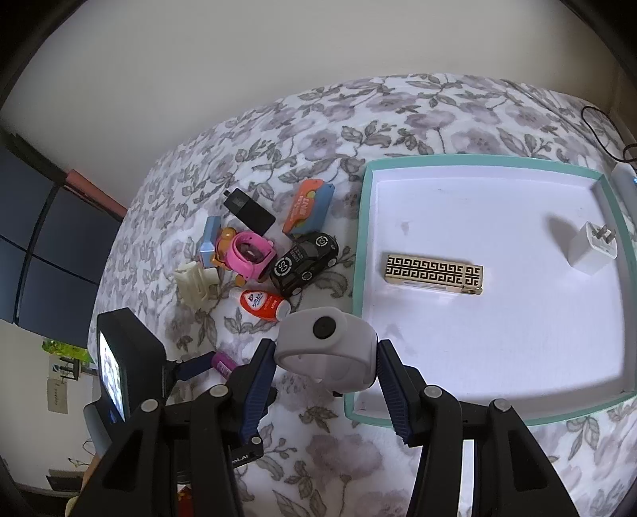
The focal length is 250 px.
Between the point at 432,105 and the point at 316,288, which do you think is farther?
the point at 432,105

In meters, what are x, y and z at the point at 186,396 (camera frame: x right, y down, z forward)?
(-0.174, 0.148, 0.252)

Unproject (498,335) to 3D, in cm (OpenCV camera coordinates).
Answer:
(13.7, 4.3, 15.2)

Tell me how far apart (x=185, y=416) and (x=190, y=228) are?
0.358 metres

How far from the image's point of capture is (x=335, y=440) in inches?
6.92

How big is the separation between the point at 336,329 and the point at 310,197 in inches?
7.26

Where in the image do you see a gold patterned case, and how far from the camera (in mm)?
[433,274], 175 mm

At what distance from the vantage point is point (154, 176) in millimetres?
582

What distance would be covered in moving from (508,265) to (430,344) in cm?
9.6

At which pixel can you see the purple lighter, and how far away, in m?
[222, 364], 0.227 m

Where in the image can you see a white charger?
(593, 250)

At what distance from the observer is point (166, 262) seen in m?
0.361

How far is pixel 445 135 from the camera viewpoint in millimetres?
229

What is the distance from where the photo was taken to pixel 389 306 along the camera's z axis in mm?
197

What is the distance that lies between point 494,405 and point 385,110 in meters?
0.360

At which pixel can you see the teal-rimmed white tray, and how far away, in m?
(477, 338), 0.159 m

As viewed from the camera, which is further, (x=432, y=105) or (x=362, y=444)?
(x=432, y=105)

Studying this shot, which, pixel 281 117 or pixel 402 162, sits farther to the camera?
pixel 281 117

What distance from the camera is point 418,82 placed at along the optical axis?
0.913ft

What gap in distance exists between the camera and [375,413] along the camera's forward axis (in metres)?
0.171

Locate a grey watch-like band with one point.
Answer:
[327, 338]

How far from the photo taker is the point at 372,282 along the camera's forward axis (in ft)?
0.682
